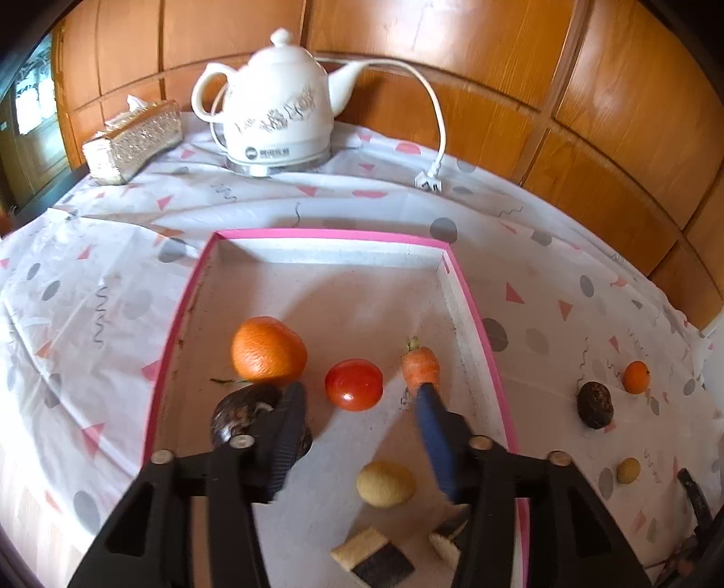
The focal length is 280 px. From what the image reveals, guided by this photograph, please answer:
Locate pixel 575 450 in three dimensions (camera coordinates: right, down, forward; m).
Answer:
(0.169, 0.106, 0.149)

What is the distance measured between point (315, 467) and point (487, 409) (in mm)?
102

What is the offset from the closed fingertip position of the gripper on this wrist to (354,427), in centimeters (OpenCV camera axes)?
(-0.3, 2.7, 1.2)

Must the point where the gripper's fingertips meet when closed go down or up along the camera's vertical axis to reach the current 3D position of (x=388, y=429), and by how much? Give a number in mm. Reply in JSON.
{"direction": "down", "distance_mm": 29}

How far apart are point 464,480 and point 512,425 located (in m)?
0.082

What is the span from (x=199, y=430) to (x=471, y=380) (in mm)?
166

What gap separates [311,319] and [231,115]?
27.5 cm

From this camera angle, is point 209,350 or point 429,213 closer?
point 209,350

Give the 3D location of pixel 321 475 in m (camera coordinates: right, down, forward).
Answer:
(-0.020, 0.082, 0.124)

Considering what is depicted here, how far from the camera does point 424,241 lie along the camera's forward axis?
20.6 cm

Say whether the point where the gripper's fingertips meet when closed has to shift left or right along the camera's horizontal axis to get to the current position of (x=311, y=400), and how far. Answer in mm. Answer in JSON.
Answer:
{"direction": "left", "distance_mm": 27}

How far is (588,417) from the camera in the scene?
159mm

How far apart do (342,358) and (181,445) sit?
0.361ft

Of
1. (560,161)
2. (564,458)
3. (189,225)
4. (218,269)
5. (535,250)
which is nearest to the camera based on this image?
(564,458)

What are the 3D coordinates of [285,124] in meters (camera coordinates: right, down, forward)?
(-0.083, -0.212, 0.249)

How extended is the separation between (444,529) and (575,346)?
0.734 feet

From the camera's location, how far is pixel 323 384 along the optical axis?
0.155 m

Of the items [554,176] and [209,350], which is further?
[554,176]

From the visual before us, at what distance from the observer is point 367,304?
0.194 m

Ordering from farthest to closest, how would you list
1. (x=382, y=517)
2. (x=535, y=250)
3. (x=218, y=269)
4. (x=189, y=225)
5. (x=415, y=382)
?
(x=535, y=250)
(x=189, y=225)
(x=218, y=269)
(x=415, y=382)
(x=382, y=517)

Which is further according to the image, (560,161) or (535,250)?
(560,161)

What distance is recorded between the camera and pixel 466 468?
6.9 centimetres

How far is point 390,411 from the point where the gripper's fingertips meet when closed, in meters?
0.034

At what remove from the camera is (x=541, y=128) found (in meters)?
0.270

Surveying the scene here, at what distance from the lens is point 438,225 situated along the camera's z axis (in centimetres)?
25.7

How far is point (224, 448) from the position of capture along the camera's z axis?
68 millimetres

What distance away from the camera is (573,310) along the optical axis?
0.246 metres
